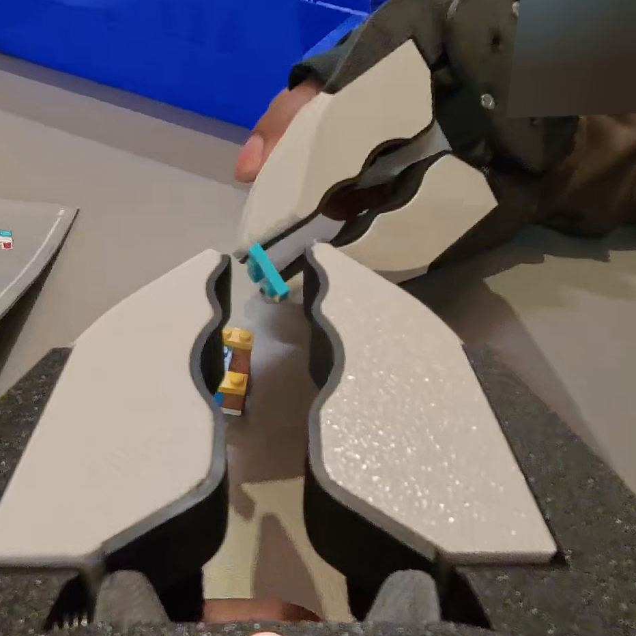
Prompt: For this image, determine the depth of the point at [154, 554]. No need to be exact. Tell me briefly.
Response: Its depth is about 0.07 m.

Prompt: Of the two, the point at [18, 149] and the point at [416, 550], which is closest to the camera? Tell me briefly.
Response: The point at [416, 550] is nearer the lens.

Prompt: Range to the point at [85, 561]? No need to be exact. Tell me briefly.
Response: I'd estimate 0.06 m.

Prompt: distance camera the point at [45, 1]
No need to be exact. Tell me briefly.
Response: 0.38 m, roughly.

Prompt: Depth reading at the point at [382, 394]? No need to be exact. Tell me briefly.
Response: That's 0.09 m.

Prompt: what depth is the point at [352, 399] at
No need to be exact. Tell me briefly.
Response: 0.09 m from the camera.

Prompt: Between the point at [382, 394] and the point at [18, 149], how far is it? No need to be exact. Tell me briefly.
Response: Just about 0.33 m.

